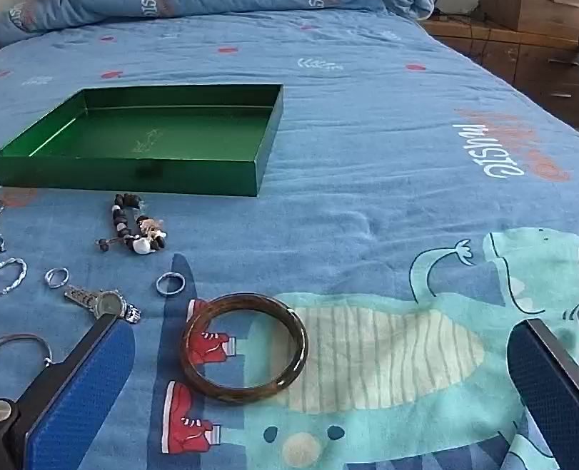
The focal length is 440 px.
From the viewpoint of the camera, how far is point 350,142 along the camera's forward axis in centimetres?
46.9

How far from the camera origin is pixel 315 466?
19.6 cm

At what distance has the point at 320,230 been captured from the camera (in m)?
0.342

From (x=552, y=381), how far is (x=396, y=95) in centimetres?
58.1

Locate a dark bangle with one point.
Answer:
(244, 360)

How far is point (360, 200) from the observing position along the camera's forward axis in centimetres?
37.4

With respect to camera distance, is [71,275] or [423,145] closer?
[71,275]

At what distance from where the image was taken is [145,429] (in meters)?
0.212

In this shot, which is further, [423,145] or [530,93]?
[530,93]

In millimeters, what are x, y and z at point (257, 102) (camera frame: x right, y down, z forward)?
(-42, -169, 545)

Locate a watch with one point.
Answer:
(101, 303)

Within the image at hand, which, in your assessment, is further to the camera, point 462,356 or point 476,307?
point 476,307

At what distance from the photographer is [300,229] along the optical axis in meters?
0.344

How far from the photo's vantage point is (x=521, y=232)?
0.325m

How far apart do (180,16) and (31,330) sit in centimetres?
125.5

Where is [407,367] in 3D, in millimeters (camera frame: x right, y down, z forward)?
(66, 77, 239)

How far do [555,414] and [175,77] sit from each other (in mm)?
733

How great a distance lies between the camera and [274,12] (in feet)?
4.064

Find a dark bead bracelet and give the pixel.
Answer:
(137, 232)

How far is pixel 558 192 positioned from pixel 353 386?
0.294 meters

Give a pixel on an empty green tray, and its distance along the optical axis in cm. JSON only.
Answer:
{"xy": [130, 175], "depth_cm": 37.9}
